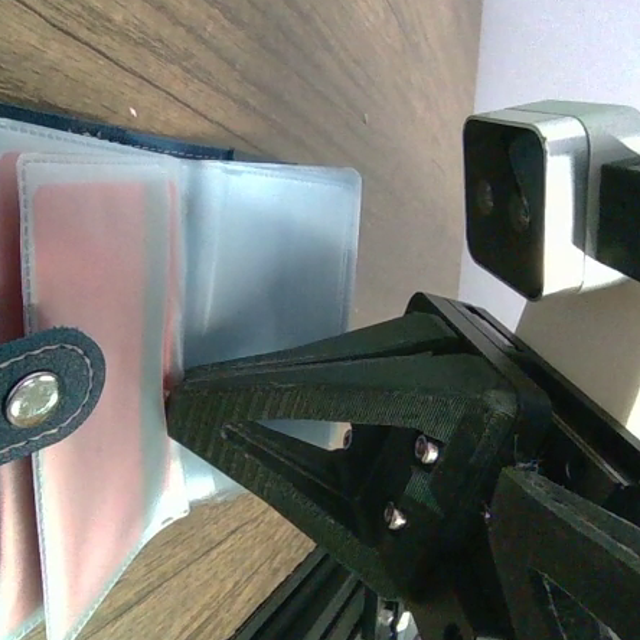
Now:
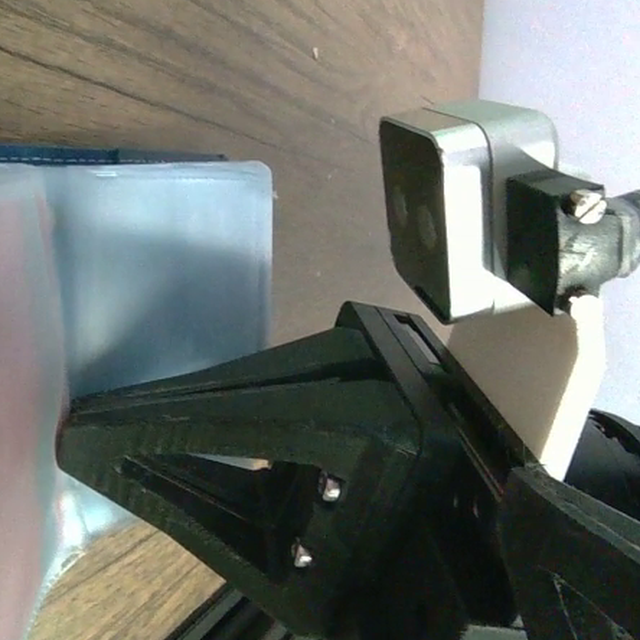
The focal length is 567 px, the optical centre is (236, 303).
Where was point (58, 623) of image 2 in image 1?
[177, 595]
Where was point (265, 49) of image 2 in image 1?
[336, 114]
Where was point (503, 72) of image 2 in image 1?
hidden
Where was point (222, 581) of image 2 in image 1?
[279, 581]
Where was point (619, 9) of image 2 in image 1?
[592, 94]
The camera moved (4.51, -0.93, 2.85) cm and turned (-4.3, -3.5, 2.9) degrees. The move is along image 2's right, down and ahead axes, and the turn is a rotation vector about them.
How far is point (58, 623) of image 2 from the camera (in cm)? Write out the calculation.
Same point in image 1: (177, 595)
Lens distortion: small
With the camera's turn undone = (177, 595) rotated by (4.3, 3.5, -2.9) degrees = (226, 544)
Disparity in x = 226 - 58 = 168 px
Pixels from centre = 226 - 236 = -10 px
Depth = (focal length × move right - pixels from centre × move ahead) / disparity = (567 × 4.51 - (-10) × 2.85) / 168 = (2557.17 - (-28.5)) / 168 = 2585.67 / 168 = 15.4 cm
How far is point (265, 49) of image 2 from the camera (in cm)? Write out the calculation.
Same point in image 1: (336, 114)
Lens distortion: small
With the camera's turn undone = (336, 114) rotated by (4.3, 3.5, -2.9) degrees = (364, 57)
Disparity in x = 364 - 265 = 99 px
Pixels from centre = 364 - 236 = 128 px
Depth = (focal length × move right - pixels from centre × move ahead) / disparity = (567 × 4.51 - 128 × 2.85) / 99 = (2557.17 - 364.8) / 99 = 2192.37 / 99 = 22.1 cm
